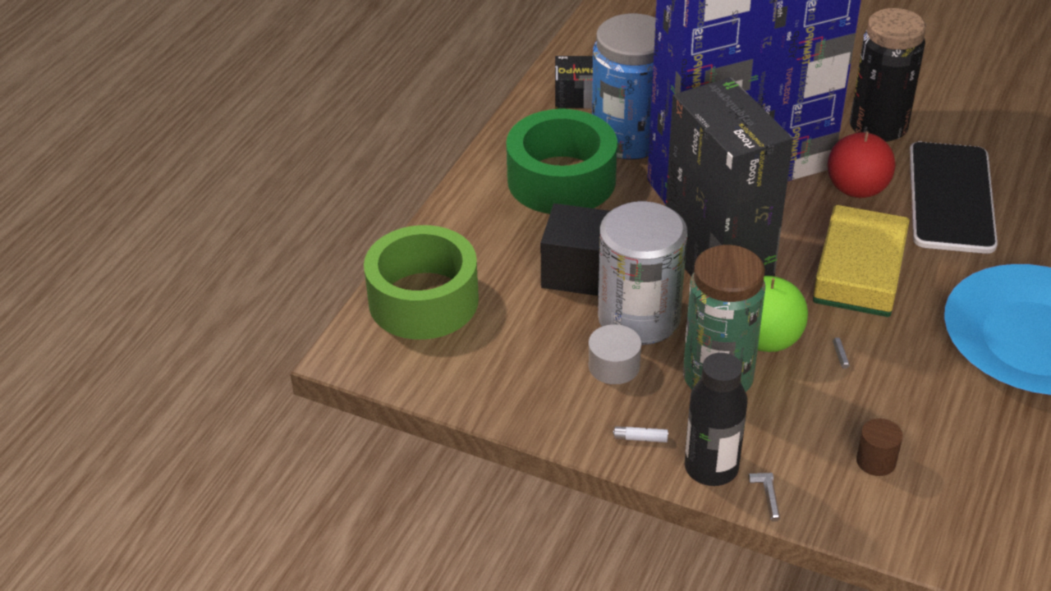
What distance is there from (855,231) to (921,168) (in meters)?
0.15

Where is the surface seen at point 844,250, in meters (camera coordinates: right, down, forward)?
(0.291, -0.041, 1.342)

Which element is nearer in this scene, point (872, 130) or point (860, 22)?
point (872, 130)

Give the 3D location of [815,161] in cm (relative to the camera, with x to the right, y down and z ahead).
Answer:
(28.8, -13.3, 146.3)

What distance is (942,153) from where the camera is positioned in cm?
148.3

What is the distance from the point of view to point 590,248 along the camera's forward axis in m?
1.31

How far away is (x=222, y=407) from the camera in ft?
7.69

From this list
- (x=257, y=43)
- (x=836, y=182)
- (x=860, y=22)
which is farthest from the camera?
(x=257, y=43)

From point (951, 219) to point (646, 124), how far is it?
0.31 metres

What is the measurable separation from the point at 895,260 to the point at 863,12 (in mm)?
465

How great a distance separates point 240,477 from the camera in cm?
223.9

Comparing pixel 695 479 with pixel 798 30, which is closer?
pixel 695 479

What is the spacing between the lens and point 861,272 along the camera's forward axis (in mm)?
1321

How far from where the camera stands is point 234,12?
3193 mm

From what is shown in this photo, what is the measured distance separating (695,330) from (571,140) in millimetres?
346

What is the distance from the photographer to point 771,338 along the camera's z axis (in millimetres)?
1258

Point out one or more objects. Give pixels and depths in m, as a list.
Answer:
- box (727, 171): 1.232 m

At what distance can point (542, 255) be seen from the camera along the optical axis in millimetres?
1330
